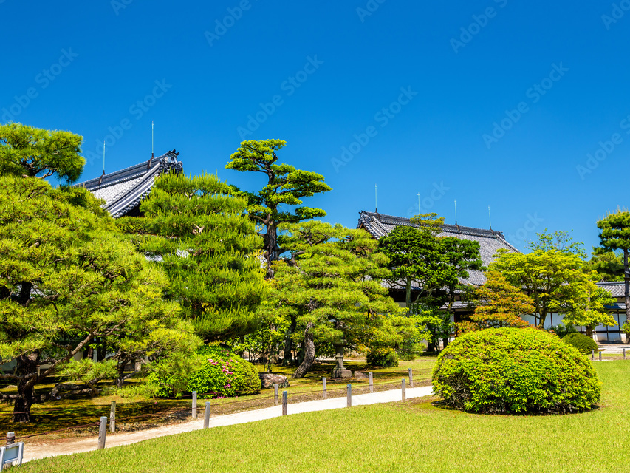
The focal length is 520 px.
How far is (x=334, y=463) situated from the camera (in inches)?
330

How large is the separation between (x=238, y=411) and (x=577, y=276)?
25.7 m

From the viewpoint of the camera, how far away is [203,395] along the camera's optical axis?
16507 millimetres

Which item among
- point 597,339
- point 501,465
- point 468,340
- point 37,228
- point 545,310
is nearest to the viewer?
point 501,465

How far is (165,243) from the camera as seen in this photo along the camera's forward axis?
16258 mm

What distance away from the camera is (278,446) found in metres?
9.61

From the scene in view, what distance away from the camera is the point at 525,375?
476 inches

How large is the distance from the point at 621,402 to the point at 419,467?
8.36 metres

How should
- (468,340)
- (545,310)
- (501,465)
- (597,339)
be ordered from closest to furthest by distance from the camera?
(501,465)
(468,340)
(545,310)
(597,339)

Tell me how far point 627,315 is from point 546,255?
13.6 metres

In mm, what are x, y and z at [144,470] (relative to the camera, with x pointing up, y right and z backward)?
(-3668, -2675, -8275)

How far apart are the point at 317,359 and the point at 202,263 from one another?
1543 cm

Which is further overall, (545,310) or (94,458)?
(545,310)

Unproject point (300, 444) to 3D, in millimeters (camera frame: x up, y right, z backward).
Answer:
(-3853, -259, -9731)

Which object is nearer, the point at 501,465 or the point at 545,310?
the point at 501,465

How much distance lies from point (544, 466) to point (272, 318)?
1345 cm

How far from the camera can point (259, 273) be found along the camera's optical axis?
17.8m

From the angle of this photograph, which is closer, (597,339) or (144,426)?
(144,426)

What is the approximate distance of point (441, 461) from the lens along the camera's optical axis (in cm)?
828

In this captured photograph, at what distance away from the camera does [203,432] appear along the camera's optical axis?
1115 cm

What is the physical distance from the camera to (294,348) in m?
26.7

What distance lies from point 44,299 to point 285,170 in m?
15.9

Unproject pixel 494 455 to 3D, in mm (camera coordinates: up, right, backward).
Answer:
(-3576, 2931, -8527)
